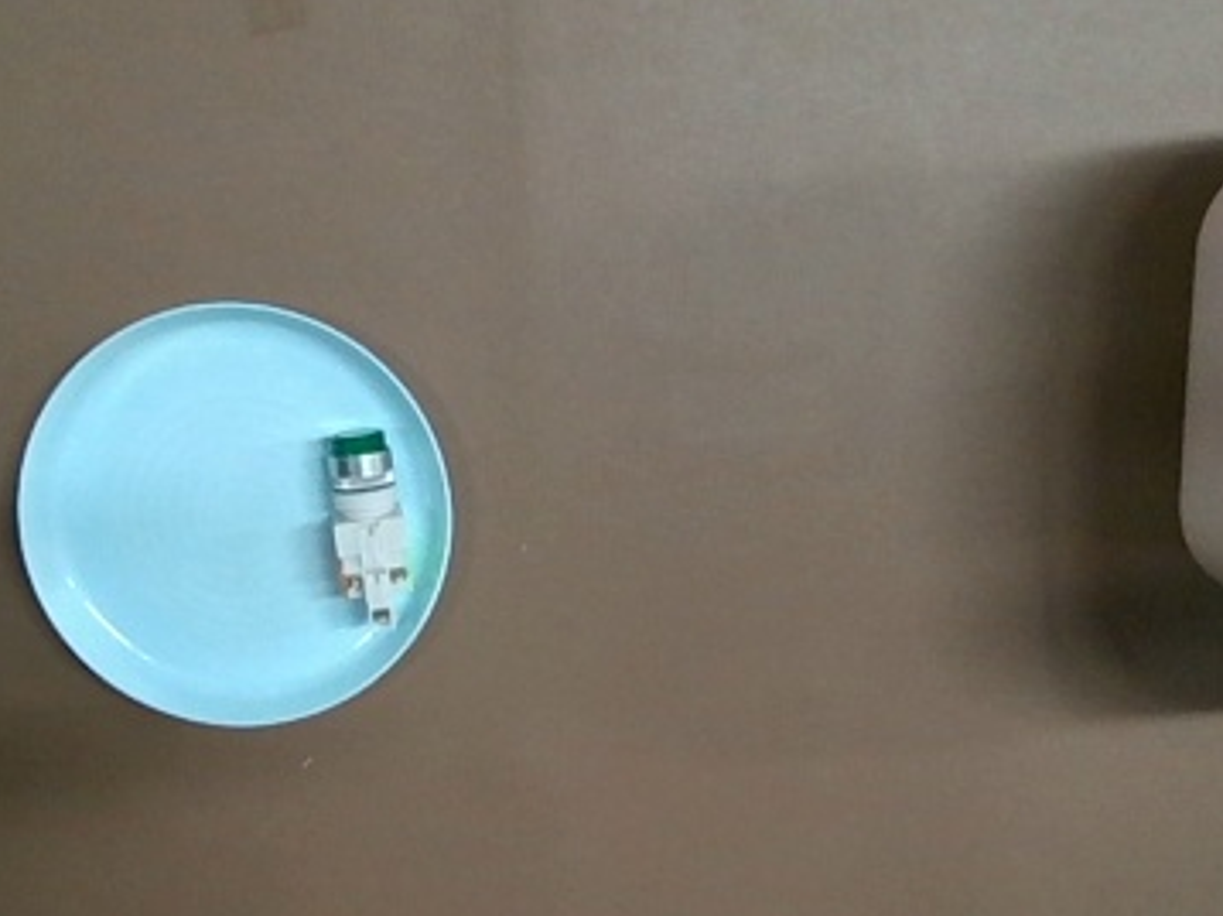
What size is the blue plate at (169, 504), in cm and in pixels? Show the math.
Actual size ≈ 18.5 cm
Edge pixels: (18, 516), (449, 516)
Apparent size = 449 - 18 = 431 px
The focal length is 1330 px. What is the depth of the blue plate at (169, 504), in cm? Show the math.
Depth = focal length × actual size / apparent size = 1330 × 18.5 / 431 = 57.1 cm
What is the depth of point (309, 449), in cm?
57.3
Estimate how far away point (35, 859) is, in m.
0.62
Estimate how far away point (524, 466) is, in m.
0.58
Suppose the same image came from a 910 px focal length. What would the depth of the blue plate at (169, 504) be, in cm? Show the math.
Depth = focal length × actual size / apparent size = 910 × 18.5 / 431 = 39.1 cm
